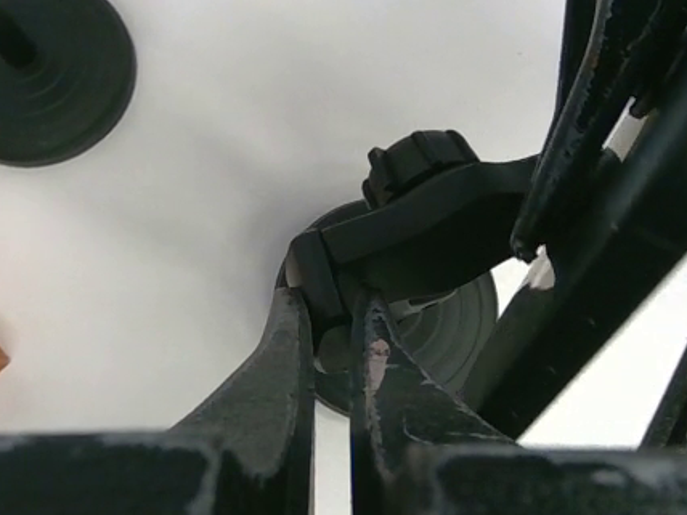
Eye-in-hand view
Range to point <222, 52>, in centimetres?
Approximately 39.3 cm
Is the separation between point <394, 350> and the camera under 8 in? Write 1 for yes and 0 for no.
1
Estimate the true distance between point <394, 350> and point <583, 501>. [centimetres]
Approximately 7.3 cm
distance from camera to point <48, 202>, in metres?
Approximately 0.372 m
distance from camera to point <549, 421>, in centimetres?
Approximately 37.2 cm
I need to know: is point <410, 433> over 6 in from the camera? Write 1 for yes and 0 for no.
0
